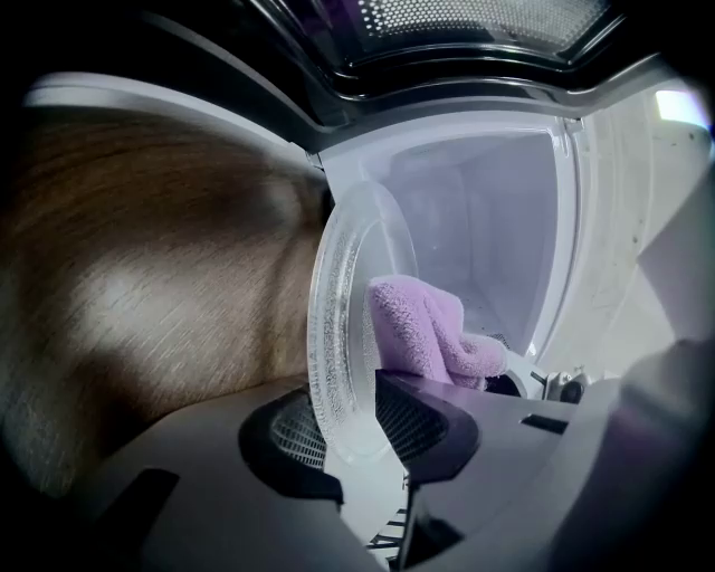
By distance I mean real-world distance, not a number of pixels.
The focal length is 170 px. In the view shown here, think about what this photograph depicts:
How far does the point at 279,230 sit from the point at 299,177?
6.3 cm

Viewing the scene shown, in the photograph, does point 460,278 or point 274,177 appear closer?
point 274,177

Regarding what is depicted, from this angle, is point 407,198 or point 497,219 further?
point 407,198

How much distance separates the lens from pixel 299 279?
0.11m

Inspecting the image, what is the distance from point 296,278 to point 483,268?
38.9 centimetres

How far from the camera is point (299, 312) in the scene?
10.7 centimetres

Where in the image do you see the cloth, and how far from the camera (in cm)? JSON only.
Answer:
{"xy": [423, 326], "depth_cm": 8.6}

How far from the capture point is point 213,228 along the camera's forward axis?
2.25 inches

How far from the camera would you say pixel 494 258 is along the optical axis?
0.28 metres

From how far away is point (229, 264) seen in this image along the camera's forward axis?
0.210 ft

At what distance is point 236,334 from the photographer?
62mm

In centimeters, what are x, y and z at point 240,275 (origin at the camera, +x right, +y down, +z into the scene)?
(-5.4, -0.6, 6.9)

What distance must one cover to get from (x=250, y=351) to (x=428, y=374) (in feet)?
0.30

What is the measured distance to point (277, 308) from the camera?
8.9 cm

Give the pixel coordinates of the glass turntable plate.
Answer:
(348,324)

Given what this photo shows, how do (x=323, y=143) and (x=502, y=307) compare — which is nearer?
(x=323, y=143)

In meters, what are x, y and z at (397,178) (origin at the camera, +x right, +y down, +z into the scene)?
(0.083, -0.232, 0.312)

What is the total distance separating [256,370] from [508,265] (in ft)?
1.21

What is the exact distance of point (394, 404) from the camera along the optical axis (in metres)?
0.09
